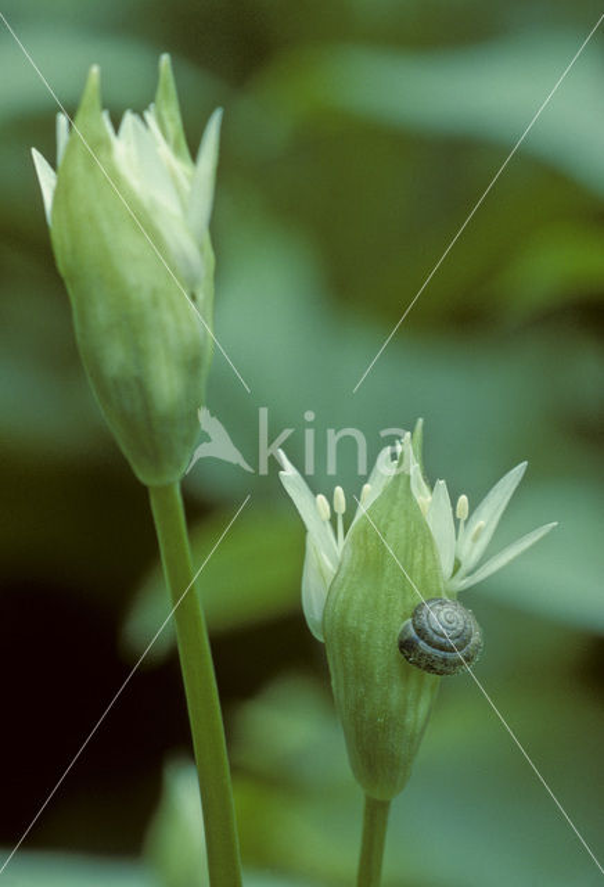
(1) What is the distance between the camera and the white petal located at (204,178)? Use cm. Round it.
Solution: 13 cm
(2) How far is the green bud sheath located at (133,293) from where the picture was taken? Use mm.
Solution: 128 mm
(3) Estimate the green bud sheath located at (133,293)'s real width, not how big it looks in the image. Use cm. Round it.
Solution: 1 cm
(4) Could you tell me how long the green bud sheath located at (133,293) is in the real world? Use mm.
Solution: 32 mm
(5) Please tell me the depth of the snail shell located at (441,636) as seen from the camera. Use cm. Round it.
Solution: 13 cm
